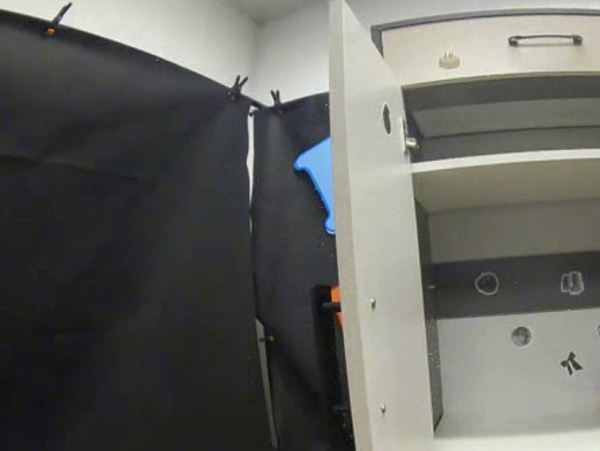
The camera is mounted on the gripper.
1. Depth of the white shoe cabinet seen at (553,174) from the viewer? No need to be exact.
50 cm
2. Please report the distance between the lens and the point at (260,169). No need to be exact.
122 cm
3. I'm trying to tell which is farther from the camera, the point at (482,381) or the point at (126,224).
the point at (126,224)
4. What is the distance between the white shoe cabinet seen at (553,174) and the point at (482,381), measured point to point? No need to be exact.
41 cm
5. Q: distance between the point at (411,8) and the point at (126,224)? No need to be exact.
128 cm
